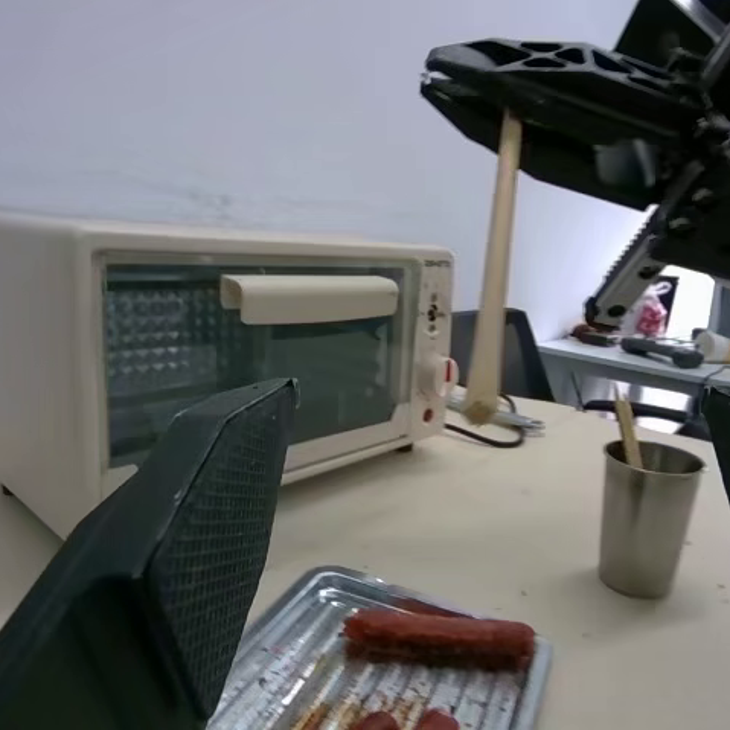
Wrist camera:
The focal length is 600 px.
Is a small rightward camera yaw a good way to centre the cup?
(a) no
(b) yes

b

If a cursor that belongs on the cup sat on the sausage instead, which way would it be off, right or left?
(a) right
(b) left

b

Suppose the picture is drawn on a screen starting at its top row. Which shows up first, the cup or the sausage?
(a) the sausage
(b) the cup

b

